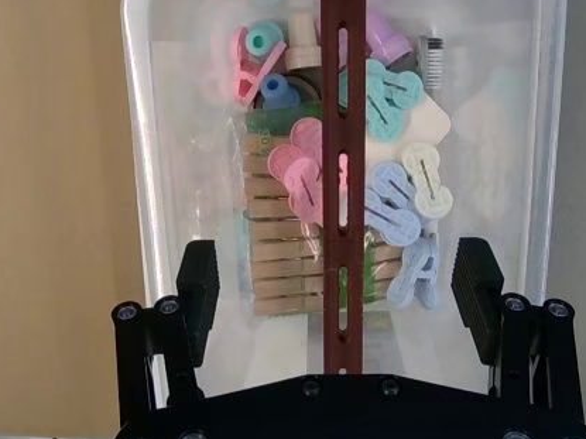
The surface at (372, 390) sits 12 centimeters from the camera.
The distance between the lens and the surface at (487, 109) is 39 centimeters.
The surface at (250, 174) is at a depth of 38 centimeters.
